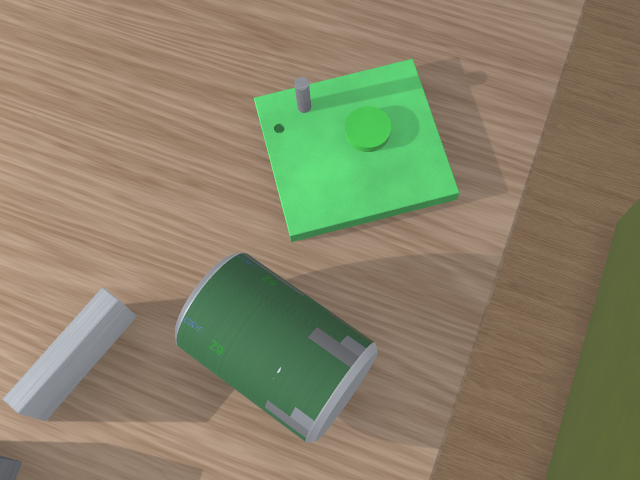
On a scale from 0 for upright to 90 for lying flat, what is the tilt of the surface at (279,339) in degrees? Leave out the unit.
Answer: 90
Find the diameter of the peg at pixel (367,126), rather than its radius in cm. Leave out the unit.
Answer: 3.3
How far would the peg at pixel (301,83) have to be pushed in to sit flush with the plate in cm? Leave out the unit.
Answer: 3.3
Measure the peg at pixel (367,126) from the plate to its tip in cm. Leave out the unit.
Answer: 0.7
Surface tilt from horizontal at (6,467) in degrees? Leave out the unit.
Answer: 90
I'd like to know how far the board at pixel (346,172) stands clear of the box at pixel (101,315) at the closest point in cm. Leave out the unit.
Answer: 11.9
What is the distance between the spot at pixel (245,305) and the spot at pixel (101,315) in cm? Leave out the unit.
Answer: 9.9
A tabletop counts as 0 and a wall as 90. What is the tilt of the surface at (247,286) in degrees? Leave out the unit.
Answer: 24
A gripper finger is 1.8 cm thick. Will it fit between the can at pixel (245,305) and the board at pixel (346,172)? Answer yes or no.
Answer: Yes.
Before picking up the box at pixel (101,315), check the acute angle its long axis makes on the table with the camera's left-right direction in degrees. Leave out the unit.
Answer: 52
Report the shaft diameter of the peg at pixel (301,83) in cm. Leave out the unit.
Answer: 1.0
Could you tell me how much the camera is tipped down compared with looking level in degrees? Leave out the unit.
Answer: 71
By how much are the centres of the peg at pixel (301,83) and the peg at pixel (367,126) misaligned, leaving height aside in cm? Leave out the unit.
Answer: 5.1
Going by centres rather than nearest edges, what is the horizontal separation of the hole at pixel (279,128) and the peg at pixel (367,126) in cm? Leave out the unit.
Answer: 6.5
